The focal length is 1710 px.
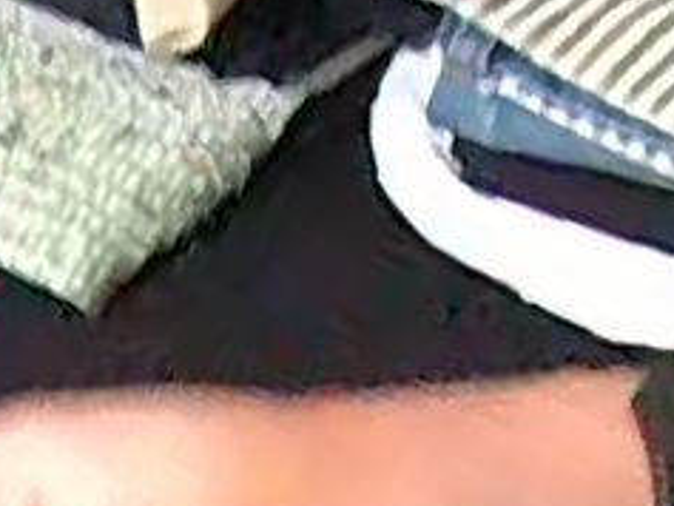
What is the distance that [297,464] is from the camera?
26.2 cm

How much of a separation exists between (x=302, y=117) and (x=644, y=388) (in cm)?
31.8

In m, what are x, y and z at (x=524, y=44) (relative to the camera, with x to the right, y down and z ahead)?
(0.056, -0.062, 0.510)

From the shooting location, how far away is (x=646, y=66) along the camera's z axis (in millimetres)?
500

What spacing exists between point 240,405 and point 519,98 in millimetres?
270

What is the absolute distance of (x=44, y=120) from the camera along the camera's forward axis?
576 millimetres

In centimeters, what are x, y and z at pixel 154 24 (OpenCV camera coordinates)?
(-5.9, -7.4, 55.5)

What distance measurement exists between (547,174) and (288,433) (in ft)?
0.939

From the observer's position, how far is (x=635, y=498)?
0.269m

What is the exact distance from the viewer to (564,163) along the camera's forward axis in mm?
526

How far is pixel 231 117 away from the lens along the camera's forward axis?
1.919 feet

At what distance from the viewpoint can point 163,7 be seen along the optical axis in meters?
0.550

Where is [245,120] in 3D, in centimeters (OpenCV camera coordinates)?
(-3.1, -4.5, 58.5)

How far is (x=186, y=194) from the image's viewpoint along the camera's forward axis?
1.869ft

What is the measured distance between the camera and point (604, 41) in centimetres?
50.5
